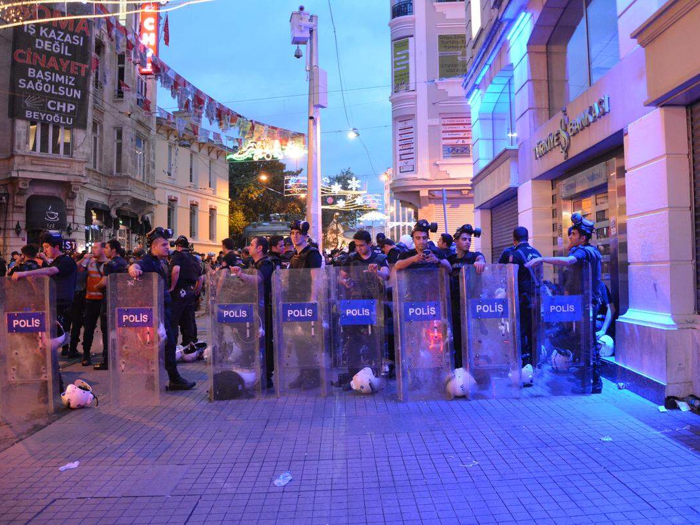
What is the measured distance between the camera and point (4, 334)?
5800 mm

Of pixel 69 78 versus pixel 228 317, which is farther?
pixel 69 78

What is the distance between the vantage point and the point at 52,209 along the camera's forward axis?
20097 mm

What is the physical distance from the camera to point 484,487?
366cm

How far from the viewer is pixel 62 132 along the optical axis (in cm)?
2036

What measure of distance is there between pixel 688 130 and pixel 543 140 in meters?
3.77

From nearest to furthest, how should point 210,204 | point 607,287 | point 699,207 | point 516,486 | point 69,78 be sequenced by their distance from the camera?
point 516,486 < point 699,207 < point 607,287 < point 69,78 < point 210,204

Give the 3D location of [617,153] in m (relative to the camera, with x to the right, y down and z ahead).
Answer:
(3.62, -1.47, 7.06)

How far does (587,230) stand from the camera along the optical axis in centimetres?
626

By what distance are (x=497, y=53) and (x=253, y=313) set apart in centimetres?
883

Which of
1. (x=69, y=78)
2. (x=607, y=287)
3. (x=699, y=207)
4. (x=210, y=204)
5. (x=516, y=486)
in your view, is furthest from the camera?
(x=210, y=204)

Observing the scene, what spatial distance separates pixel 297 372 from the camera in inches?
248

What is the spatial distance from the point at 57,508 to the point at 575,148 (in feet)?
24.6

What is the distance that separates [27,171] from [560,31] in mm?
18362

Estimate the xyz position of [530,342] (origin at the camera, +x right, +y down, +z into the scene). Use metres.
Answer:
(2.27, 1.00, 6.59)

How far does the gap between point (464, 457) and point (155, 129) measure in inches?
1080

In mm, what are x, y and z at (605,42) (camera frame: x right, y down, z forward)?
(3799, -3276, 7782)

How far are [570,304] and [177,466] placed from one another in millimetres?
4432

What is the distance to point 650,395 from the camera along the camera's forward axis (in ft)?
18.3

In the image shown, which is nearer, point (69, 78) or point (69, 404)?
point (69, 404)

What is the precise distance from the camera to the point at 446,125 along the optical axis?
25055 mm

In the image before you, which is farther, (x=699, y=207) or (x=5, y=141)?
(x=5, y=141)

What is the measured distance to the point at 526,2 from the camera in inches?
371
